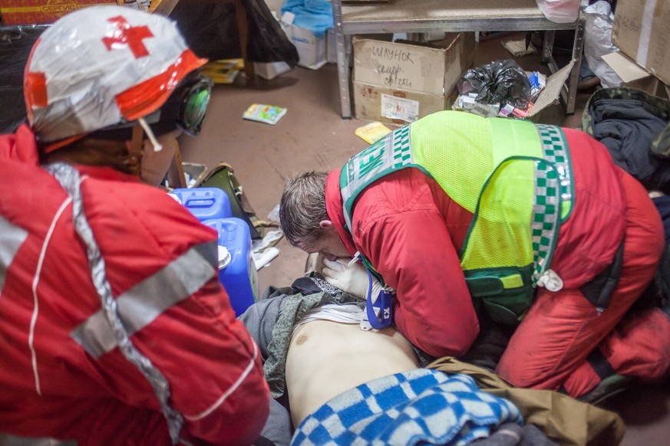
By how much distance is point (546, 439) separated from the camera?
1173 millimetres

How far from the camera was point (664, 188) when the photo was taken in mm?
1700

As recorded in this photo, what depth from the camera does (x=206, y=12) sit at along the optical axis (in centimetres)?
345

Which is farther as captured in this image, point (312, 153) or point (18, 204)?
point (312, 153)

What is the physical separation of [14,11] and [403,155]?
5.65ft

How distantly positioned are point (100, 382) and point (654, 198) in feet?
5.12

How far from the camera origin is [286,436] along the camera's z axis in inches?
58.0

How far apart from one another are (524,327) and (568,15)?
181cm

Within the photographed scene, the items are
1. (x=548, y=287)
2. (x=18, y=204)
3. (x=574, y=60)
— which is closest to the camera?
(x=18, y=204)

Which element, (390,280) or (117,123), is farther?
(390,280)

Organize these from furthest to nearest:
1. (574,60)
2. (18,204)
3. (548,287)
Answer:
(574,60)
(548,287)
(18,204)

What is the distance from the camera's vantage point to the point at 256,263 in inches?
90.7

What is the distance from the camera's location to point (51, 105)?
895 millimetres

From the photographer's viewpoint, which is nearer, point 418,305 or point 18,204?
point 18,204

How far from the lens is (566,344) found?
1467 millimetres

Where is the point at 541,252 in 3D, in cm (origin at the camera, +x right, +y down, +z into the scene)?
(50, 7, 138)

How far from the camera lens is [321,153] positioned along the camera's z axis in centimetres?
292

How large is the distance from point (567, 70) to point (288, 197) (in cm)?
176

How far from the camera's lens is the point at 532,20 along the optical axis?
2758mm

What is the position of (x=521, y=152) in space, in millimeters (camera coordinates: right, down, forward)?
(438, -167, 1347)

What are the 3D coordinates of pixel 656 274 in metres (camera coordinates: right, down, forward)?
(0.85, 0.14, 1.52)

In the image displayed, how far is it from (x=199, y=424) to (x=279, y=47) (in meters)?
2.85

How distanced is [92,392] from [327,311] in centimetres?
89
